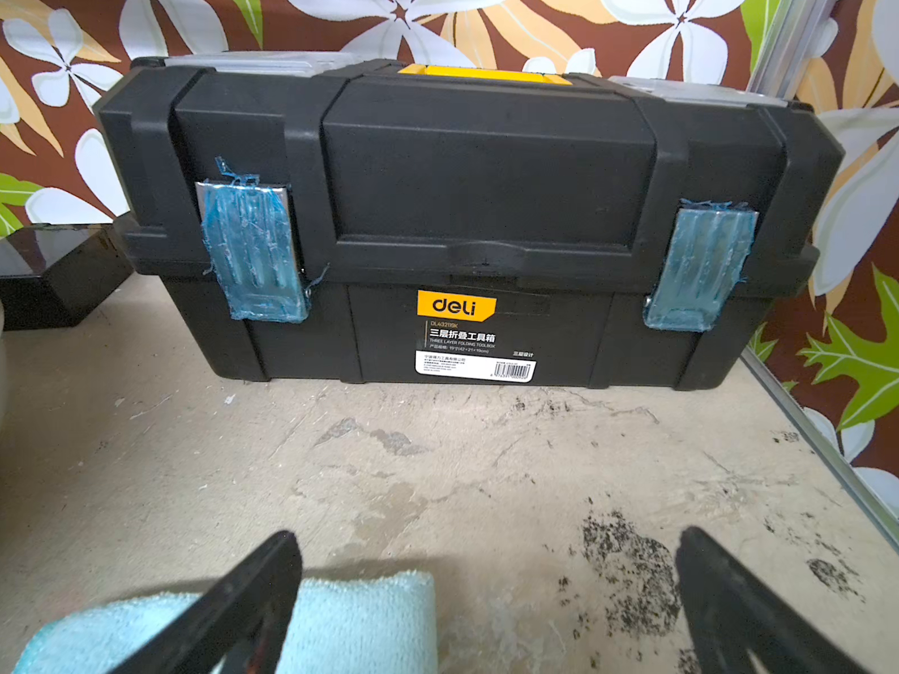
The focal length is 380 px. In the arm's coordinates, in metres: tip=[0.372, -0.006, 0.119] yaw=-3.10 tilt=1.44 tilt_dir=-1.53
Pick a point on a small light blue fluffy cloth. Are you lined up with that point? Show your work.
Small light blue fluffy cloth: pixel (363, 625)
Where the gripper would land, going straight down: below the picture
Offset right in the picture ≈ -0.044 m
Offset up in the picture ≈ 0.015 m
Picture right, in the arm's axes = (cos(yaw), sin(yaw)) = (cos(-3.10), sin(-3.10)) = (-0.999, -0.042)
Picture up, in the arm's axes = (-sin(yaw), cos(yaw)) = (0.042, -0.999)
Move = offset right · picture right + offset up · picture up = -0.044 · (-0.999, -0.042) + 0.015 · (0.042, -0.999) = (0.045, -0.013) m
Target = tip + move = (0.372, -0.006) + (0.045, -0.013) = (0.417, -0.019) m
Length of the move = √(0.045² + (-0.013)²) = 0.047 m
Lined up (within 0.02 m)? 0.047 ≥ 0.02, so no
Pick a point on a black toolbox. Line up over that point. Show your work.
Black toolbox: pixel (488, 191)
Where the gripper would land, going straight down: below the picture
Offset right in the picture ≈ -0.002 m
Offset up in the picture ≈ 0.160 m
Picture right, in the arm's axes = (cos(yaw), sin(yaw)) = (cos(-3.10), sin(-3.10)) = (-0.999, -0.042)
Picture up, in the arm's axes = (-sin(yaw), cos(yaw)) = (0.042, -0.999)
Move = offset right · picture right + offset up · picture up = -0.002 · (-0.999, -0.042) + 0.160 · (0.042, -0.999) = (0.009, -0.160) m
Target = tip + move = (0.372, -0.006) + (0.009, -0.160) = (0.381, -0.166) m
Length of the move = √(0.009² + (-0.160)²) = 0.160 m
Lined up already (within 0.02 m)? 0.160 ≥ 0.02, so no
